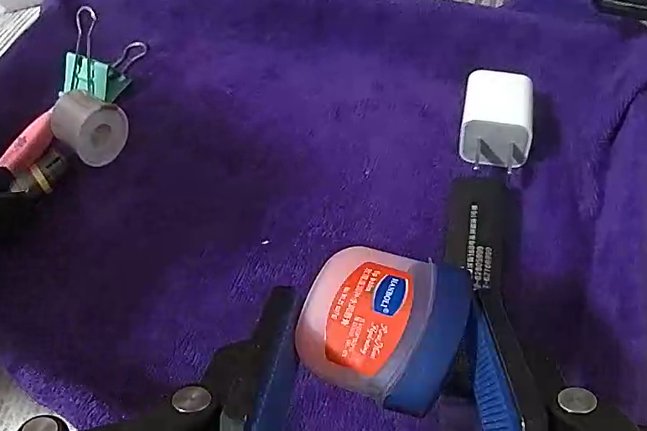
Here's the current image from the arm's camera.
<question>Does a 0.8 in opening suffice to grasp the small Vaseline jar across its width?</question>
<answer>no</answer>
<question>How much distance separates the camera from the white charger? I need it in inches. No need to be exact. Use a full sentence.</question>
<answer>The distance from the camera to the white charger comes out to 8 in.</answer>
